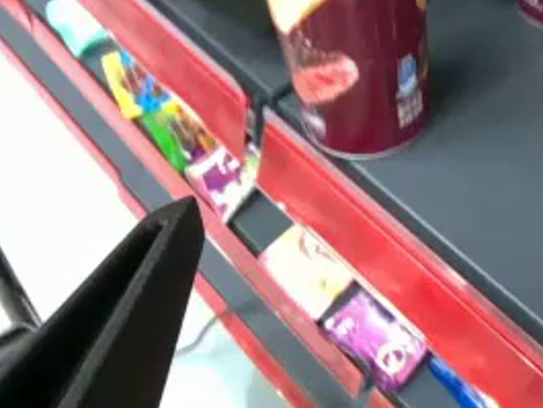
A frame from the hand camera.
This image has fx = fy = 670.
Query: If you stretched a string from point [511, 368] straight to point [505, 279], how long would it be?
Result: ~3.7 cm
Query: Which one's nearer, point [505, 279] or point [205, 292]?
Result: point [505, 279]
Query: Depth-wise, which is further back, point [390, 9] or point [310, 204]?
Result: point [310, 204]
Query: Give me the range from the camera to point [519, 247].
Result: ~27.5 cm
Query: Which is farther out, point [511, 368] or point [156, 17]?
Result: point [156, 17]
